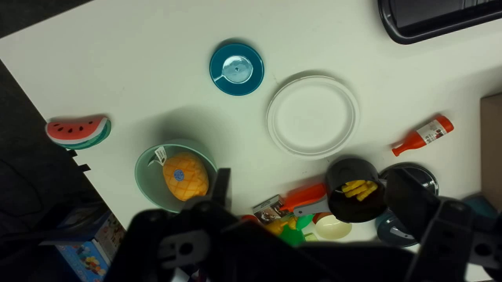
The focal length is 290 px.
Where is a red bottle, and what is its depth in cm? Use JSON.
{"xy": [438, 127], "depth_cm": 52.4}
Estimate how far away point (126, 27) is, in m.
0.501
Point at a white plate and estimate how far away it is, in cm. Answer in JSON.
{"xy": [312, 112], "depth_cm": 55.5}
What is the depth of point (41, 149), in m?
1.629
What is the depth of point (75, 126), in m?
0.578
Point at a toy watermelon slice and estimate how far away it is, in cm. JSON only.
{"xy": [77, 134], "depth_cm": 56.8}
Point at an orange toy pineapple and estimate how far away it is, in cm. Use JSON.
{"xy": [185, 173], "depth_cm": 55.2}
